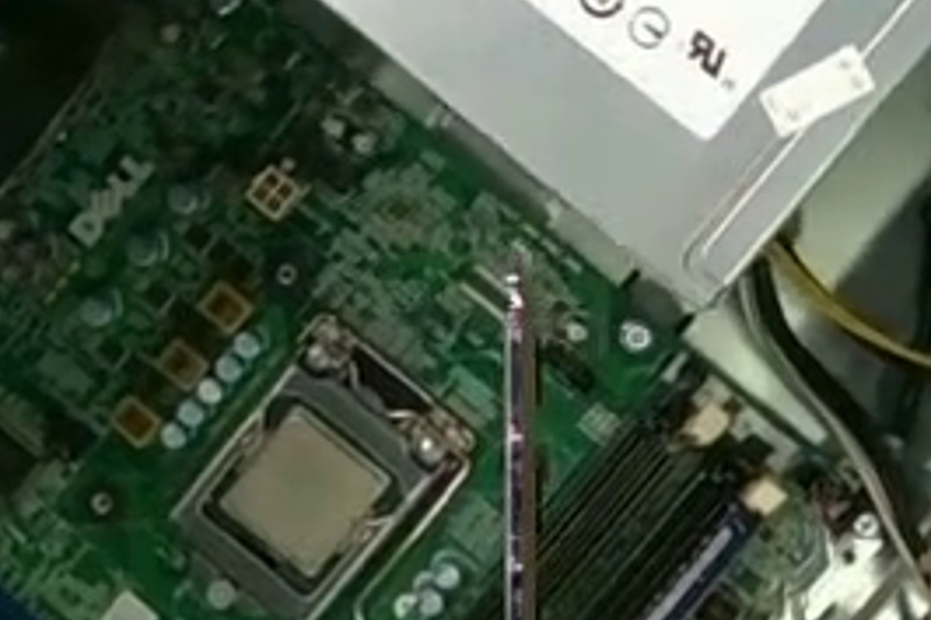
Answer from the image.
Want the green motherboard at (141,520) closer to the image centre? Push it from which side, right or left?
left
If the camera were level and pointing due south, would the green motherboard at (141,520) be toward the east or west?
east
